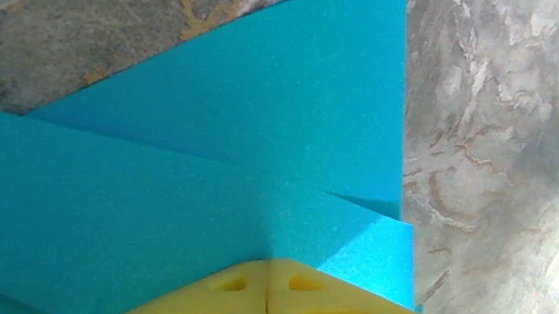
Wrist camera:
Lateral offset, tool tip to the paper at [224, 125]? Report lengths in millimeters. left: 6
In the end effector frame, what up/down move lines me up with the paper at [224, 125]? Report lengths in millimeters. up: 37
